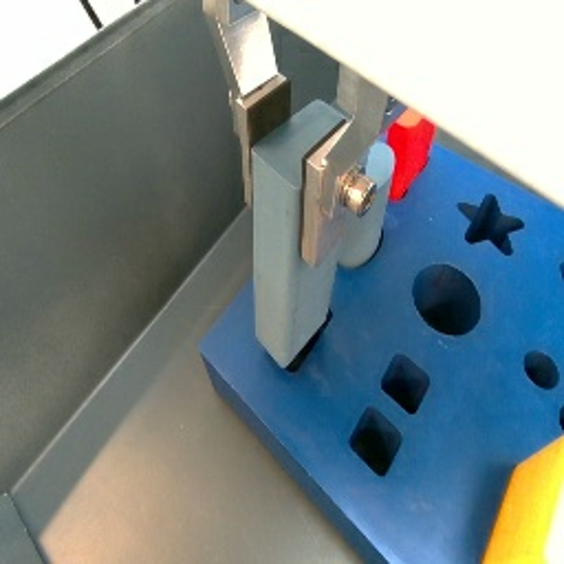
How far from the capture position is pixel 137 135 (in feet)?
0.814

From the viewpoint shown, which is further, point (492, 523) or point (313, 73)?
point (313, 73)

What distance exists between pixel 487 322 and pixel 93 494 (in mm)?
272

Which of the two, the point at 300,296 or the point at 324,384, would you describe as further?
the point at 324,384

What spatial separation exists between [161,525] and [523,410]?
22.2 centimetres

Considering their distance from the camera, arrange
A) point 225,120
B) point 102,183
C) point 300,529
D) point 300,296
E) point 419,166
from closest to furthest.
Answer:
point 300,296 < point 300,529 < point 102,183 < point 419,166 < point 225,120

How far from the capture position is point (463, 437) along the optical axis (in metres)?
0.184

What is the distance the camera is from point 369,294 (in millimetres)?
229

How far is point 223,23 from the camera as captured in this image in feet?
0.371

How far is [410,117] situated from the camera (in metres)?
0.229

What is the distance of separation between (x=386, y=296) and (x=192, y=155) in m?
0.176

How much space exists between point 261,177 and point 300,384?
0.106m

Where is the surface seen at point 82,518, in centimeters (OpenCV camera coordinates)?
(-12.7, 11.7, 22.4)

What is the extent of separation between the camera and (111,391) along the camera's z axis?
10.38 inches

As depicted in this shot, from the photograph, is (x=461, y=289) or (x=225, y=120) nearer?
(x=461, y=289)

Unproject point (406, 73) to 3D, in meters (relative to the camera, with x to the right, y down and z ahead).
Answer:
(0.027, -0.032, 0.071)

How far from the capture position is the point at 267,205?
138 millimetres

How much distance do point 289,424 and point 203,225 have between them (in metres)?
0.169

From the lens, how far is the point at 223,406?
9.95 inches

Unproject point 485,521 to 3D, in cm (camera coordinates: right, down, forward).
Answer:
(10.3, 8.8, 16.6)

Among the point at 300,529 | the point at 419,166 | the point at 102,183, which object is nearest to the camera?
the point at 300,529

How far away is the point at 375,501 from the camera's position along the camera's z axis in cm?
17.4

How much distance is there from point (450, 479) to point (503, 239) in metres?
0.157
